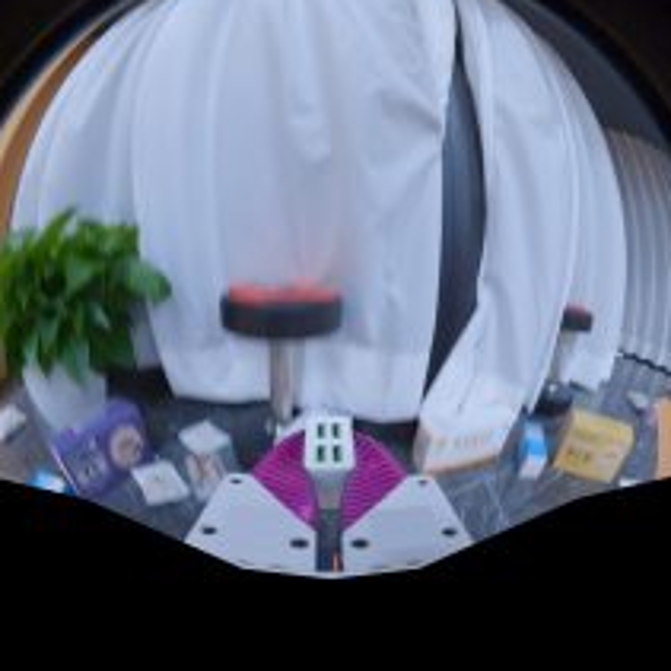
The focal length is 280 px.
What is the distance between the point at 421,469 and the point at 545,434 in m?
0.332

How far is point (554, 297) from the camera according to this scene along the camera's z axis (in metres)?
0.371

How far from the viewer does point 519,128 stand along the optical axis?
0.917 feet

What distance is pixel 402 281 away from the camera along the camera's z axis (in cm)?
38.4

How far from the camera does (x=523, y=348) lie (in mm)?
393

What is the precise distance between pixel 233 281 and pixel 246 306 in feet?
0.475

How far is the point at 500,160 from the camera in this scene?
327 millimetres

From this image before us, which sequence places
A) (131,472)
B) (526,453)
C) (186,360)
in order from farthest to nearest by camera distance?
(186,360), (526,453), (131,472)

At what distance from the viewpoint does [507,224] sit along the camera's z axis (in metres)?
0.359

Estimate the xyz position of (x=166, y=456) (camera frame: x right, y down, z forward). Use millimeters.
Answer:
(-277, 203, 365)

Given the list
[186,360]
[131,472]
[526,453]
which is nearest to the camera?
[131,472]

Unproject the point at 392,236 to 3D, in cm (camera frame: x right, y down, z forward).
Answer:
(7.8, -13.3, 35.4)

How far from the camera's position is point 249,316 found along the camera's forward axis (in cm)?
30.0

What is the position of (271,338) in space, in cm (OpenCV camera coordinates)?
(-7.1, 0.4, 30.6)

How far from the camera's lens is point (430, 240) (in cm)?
36.0

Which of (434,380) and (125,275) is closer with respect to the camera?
(125,275)

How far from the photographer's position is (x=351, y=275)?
0.378m

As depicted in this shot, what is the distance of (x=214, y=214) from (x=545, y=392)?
2.604 feet

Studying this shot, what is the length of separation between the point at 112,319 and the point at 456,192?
0.589 m

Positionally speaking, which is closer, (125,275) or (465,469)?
(125,275)

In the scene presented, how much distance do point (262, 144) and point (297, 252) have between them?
17.0cm

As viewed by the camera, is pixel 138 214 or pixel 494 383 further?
pixel 494 383

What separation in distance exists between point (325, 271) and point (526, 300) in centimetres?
33.0
